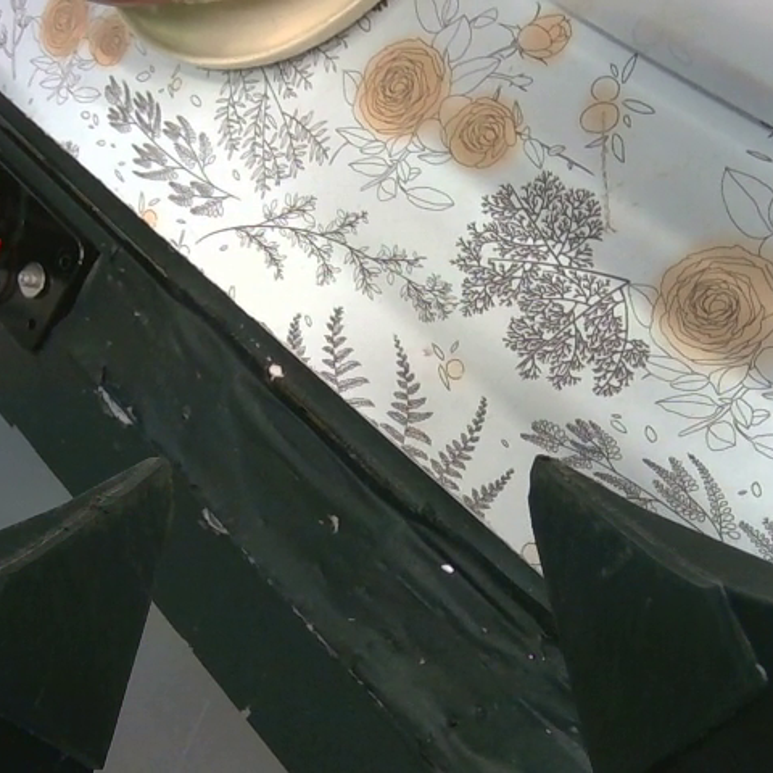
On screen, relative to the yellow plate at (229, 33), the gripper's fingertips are lower.
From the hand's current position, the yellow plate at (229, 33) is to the left.
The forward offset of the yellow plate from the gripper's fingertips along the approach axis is 21.7 centimeters.
